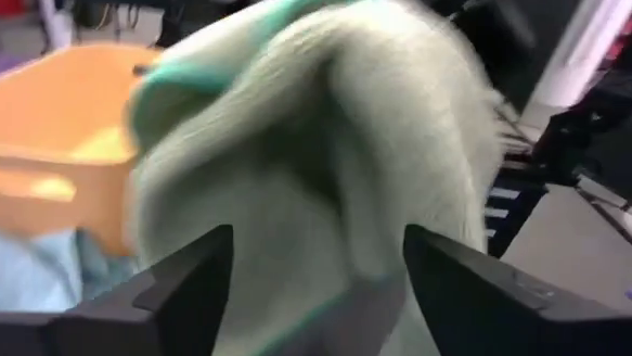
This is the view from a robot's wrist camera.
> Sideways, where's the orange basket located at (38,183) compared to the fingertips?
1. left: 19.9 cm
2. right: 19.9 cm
1
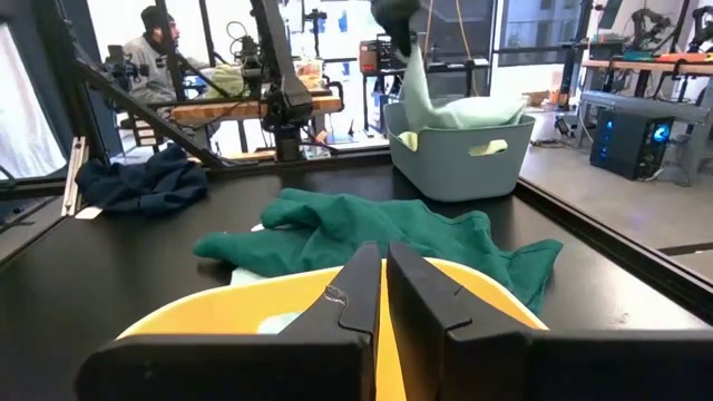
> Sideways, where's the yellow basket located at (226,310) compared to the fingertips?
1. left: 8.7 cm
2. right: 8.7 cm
1
